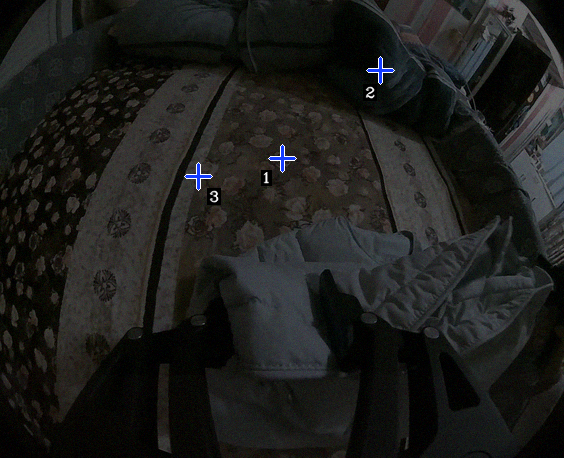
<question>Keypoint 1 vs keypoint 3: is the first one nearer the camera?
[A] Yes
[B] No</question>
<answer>B</answer>
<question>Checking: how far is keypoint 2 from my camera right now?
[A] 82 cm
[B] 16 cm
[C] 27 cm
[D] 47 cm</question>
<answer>D</answer>
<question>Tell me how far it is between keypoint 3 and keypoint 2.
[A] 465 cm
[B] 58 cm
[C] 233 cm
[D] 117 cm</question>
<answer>B</answer>
